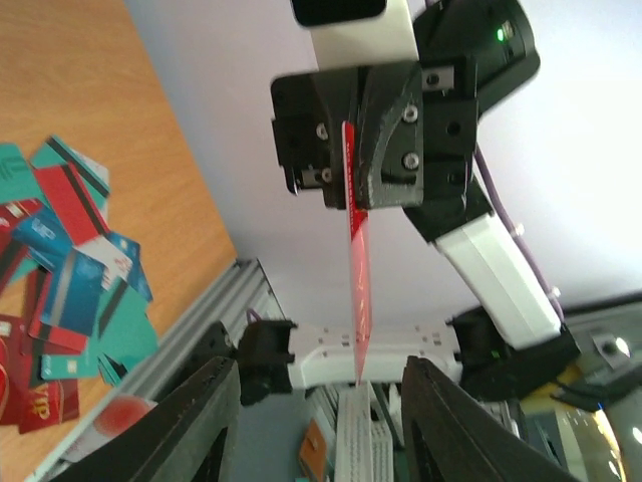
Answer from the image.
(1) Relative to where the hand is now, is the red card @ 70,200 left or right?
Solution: left
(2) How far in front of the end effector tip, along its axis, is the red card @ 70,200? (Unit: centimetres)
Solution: 31.5
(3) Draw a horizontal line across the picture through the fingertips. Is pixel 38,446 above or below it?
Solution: below
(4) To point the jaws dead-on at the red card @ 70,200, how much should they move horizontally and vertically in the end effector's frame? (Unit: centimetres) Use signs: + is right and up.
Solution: (-26.9, -7.3)
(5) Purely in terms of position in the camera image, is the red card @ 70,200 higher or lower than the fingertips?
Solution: higher
